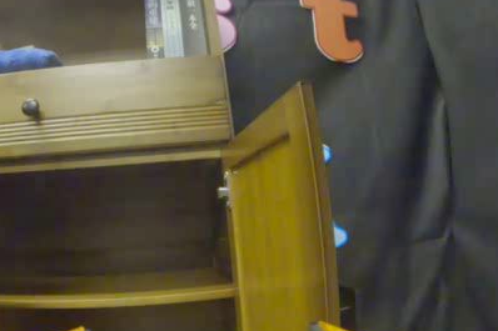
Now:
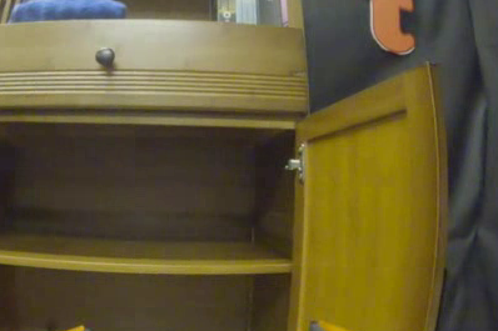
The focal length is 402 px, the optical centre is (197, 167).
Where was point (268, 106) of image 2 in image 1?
[192, 138]
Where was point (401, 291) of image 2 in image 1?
[309, 315]
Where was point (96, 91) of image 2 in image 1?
[28, 141]
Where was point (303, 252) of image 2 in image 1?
[239, 277]
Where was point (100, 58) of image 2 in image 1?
[27, 109]
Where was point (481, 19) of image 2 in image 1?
[429, 15]
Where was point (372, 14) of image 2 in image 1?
[315, 25]
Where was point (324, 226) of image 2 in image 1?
[252, 251]
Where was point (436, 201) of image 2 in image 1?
[321, 226]
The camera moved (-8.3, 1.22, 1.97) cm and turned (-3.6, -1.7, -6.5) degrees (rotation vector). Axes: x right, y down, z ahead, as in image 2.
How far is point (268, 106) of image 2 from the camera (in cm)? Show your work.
Same point in image 1: (192, 138)
Lens distortion: too large to triangulate
Estimated depth ≈ 53.4 cm
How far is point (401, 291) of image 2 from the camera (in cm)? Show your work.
Same point in image 1: (309, 315)
Lens distortion: too large to triangulate
Estimated depth ≈ 29.0 cm
